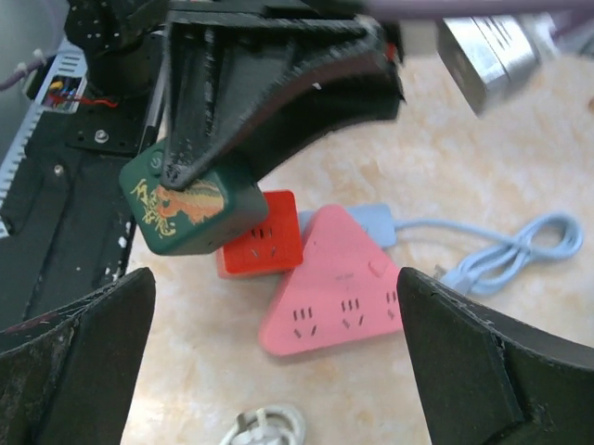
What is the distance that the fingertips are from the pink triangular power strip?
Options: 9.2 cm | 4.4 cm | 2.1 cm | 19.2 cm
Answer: 19.2 cm
